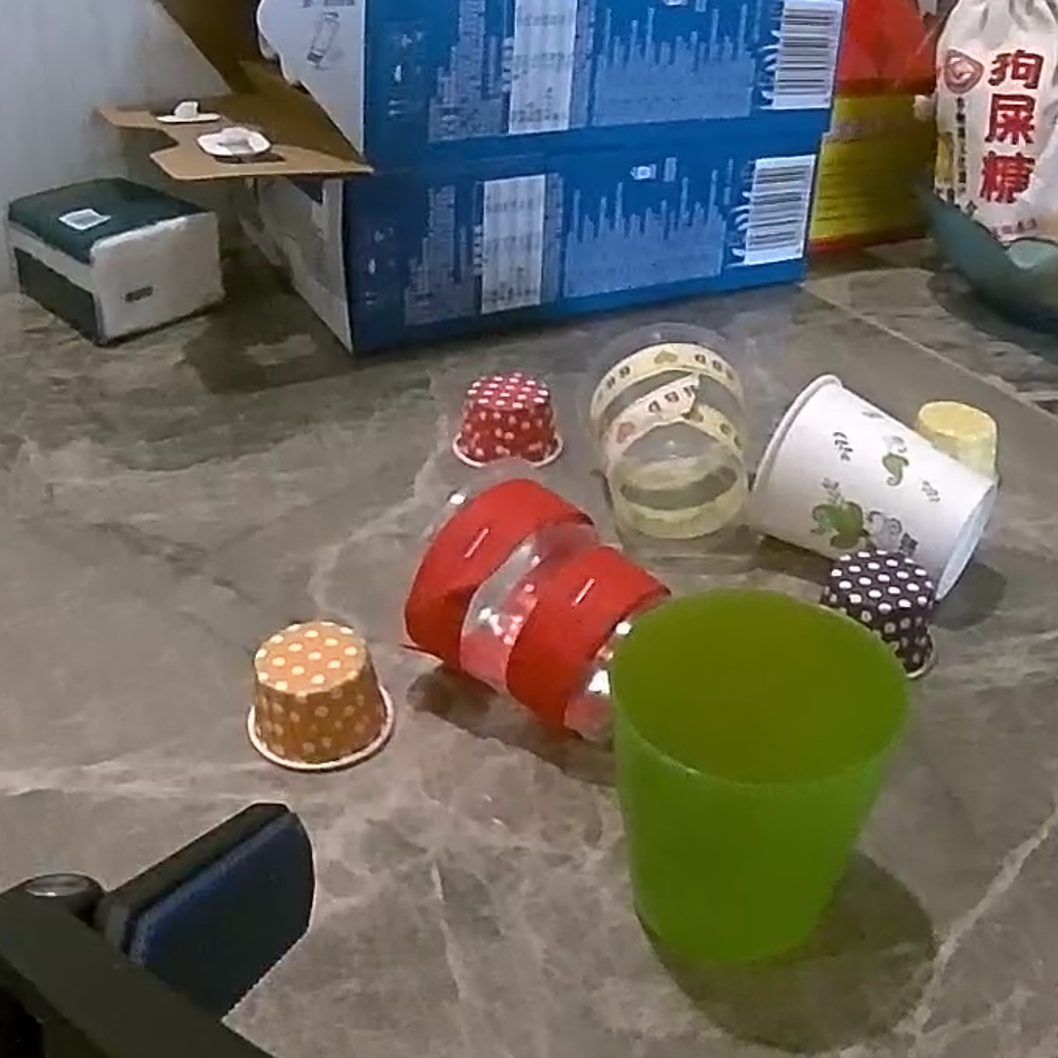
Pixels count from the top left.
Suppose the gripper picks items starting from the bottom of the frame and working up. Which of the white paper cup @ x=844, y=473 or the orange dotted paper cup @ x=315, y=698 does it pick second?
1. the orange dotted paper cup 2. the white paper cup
2. the white paper cup
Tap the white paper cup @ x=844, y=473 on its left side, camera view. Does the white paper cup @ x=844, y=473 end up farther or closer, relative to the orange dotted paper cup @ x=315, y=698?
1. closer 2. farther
2. farther
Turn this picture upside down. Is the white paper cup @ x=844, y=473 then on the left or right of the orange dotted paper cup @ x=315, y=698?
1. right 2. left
2. left
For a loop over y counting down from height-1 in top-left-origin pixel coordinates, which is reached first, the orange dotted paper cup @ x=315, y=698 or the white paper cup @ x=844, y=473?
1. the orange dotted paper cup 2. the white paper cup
1. the orange dotted paper cup
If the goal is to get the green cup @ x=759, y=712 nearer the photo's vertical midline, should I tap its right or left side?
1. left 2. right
2. right
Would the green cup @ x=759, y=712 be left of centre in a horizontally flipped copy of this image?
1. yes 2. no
1. yes
